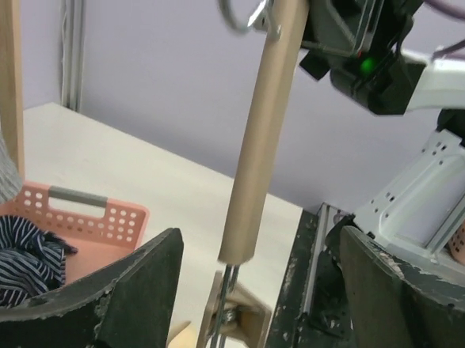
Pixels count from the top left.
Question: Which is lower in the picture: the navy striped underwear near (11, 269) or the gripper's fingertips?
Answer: the navy striped underwear near (11, 269)

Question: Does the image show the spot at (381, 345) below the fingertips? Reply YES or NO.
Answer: YES

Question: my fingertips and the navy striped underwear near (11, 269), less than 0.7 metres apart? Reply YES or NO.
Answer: YES

